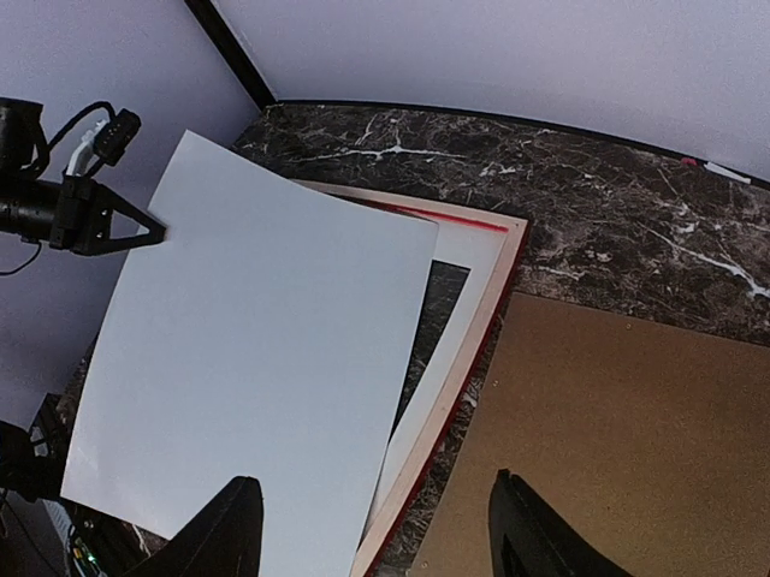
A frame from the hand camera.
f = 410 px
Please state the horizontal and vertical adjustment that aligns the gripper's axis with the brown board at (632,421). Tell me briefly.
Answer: Move 8.3 in right and 5.2 in down.
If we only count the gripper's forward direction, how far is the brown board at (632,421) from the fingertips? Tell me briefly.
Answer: Approximately 5.8 in.
